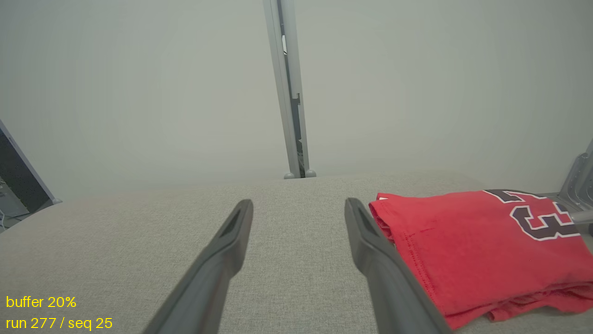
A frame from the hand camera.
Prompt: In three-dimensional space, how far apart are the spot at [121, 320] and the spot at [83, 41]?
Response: 80.6 centimeters

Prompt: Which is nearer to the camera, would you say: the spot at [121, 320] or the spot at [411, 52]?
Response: the spot at [121, 320]

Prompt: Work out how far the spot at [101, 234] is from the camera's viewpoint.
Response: 39.9 centimeters

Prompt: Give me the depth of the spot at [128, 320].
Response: 24.9 centimeters

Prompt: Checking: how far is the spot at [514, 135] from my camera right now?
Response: 69.6 centimeters

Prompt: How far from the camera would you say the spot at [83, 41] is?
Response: 62.4 centimeters

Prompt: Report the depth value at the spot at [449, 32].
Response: 58.2 centimeters

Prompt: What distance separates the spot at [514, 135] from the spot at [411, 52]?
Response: 43.5 centimeters

